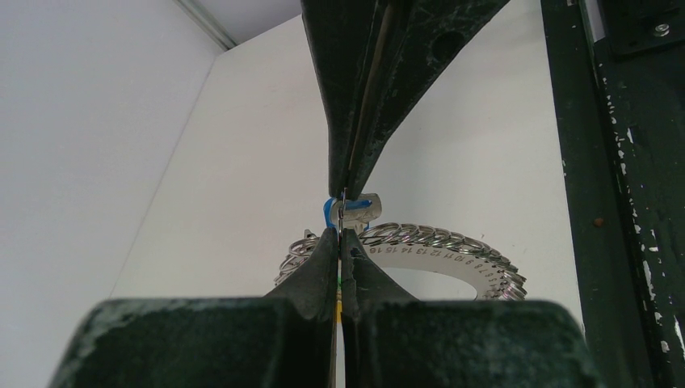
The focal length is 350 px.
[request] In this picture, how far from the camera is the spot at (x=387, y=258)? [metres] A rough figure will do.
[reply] 0.16 meters
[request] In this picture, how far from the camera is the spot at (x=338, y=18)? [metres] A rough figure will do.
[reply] 0.08 meters
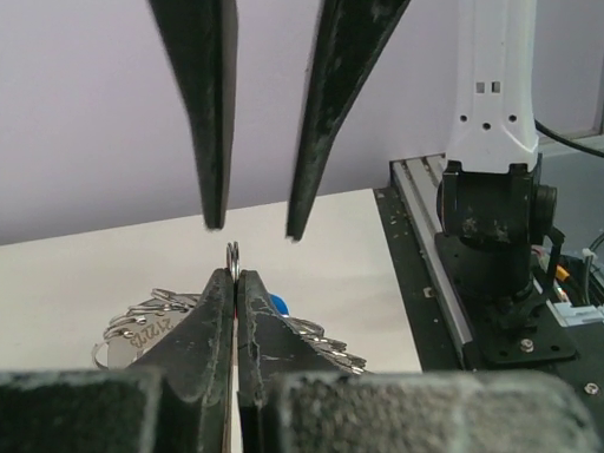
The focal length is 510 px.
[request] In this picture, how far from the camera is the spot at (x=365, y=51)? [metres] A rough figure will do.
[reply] 0.12 meters
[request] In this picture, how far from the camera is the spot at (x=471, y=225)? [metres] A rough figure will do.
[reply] 0.44 meters
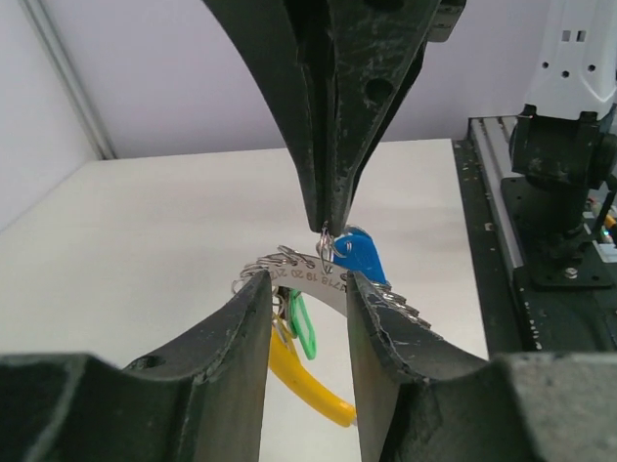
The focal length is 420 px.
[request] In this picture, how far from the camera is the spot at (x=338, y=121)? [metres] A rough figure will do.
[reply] 0.12 meters
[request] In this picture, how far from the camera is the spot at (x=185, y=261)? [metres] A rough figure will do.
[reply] 0.53 meters
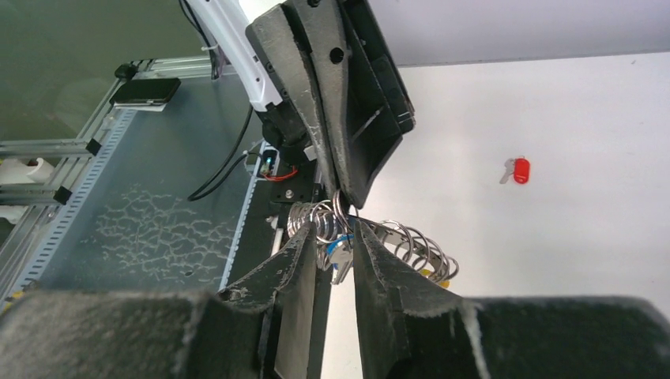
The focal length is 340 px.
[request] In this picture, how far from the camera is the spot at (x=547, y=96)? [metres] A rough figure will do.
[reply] 0.61 meters
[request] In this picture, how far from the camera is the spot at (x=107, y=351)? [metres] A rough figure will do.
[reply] 0.03 meters
